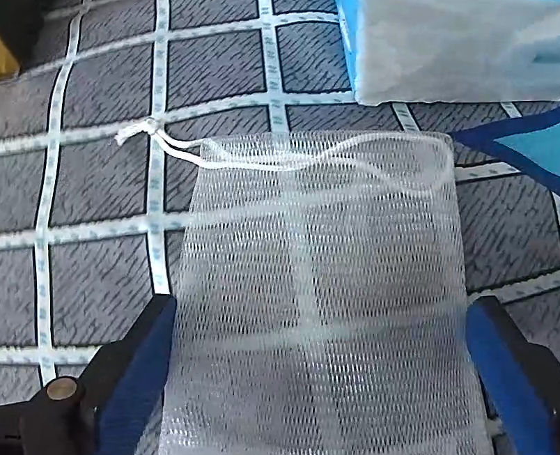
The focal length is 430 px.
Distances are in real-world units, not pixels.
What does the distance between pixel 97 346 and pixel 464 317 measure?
0.109 meters

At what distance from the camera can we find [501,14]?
9.5cm

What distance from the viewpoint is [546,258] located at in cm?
11.6

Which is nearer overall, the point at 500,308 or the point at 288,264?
the point at 500,308

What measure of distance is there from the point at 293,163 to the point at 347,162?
0.055ft

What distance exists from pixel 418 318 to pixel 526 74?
0.089m

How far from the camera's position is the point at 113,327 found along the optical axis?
12.0 centimetres

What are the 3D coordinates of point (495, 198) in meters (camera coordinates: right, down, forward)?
(0.067, -0.008, 0.122)

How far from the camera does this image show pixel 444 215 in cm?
12.2

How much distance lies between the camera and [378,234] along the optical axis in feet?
0.401

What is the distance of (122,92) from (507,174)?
5.50 inches

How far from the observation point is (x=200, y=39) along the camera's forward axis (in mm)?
154

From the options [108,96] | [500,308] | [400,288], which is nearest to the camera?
[500,308]

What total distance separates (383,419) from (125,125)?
0.126m

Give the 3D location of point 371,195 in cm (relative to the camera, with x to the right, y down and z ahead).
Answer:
(2.7, -0.9, 12.6)

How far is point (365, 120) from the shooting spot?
13.7cm

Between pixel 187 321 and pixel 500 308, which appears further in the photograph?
pixel 187 321

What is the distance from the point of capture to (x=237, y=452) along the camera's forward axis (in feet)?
0.350

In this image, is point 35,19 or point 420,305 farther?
point 35,19

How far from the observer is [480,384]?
108 mm

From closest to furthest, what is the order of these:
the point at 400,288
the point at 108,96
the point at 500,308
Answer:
the point at 500,308 → the point at 400,288 → the point at 108,96

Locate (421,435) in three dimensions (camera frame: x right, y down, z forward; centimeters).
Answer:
(3.7, 5.9, 10.5)

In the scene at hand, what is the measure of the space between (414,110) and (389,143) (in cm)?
1.8
